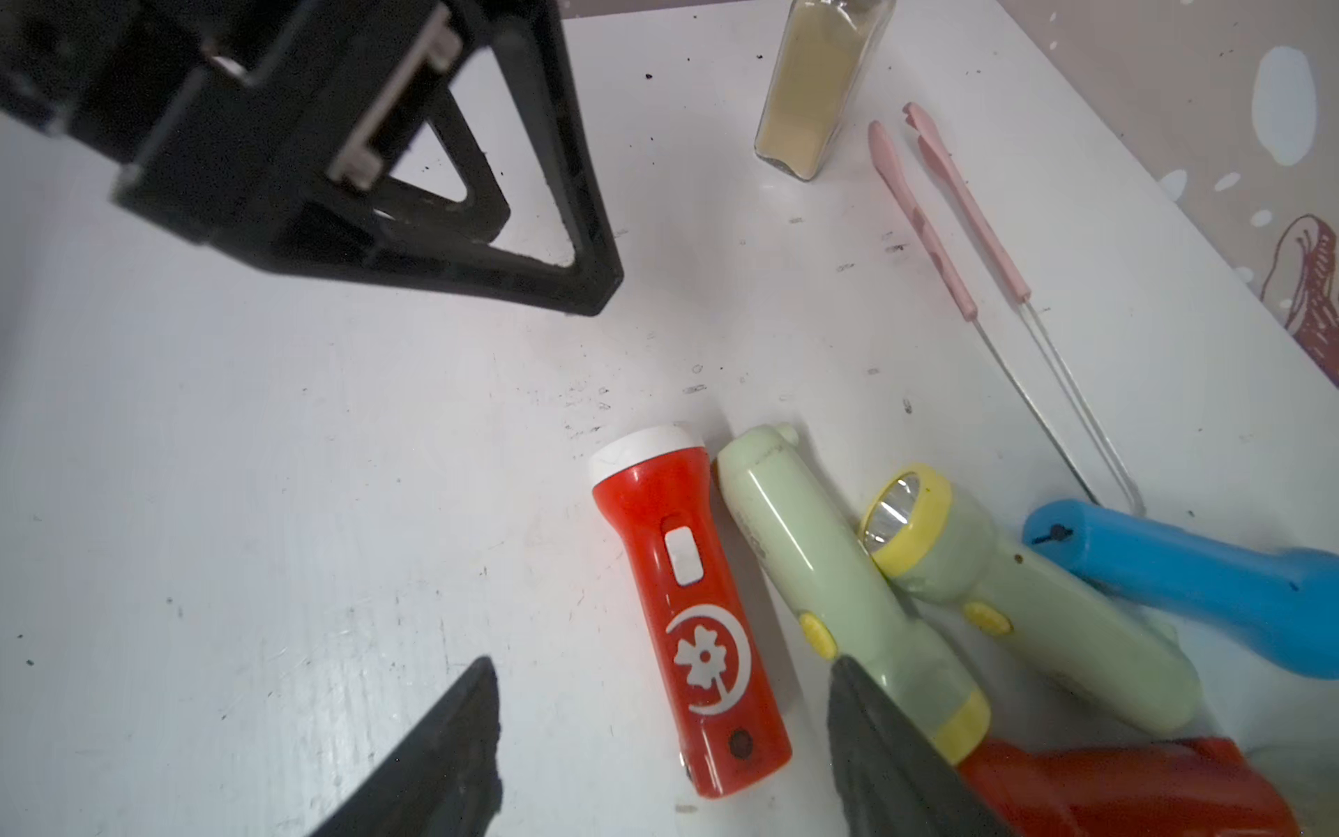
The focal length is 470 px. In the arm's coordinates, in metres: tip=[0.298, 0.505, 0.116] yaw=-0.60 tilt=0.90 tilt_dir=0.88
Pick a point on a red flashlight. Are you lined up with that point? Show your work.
Red flashlight: at (687, 600)
Where the gripper would land if it went straight down: (637, 665)
Gap right in the image ≈ 0.015 m
Gap up in the image ≈ 0.021 m
Image right, in the arm's axes = (cos(yaw), sin(yaw)) = (cos(-0.60), sin(-0.60)) = (0.825, -0.565)
Image up, in the arm's axes = (-sin(yaw), cos(yaw)) = (0.565, 0.825)
Move = gap right · image right + gap up · image up = 0.015 · (0.825, -0.565) + 0.021 · (0.565, 0.825) = (0.024, 0.009) m
New position = tip + move = (0.298, 0.505) + (0.024, 0.009) = (0.322, 0.514) m
Length of the move = √(0.024² + 0.009²) = 0.026 m
Lined up (within 0.02 m)? 0.026 ≥ 0.02, so no
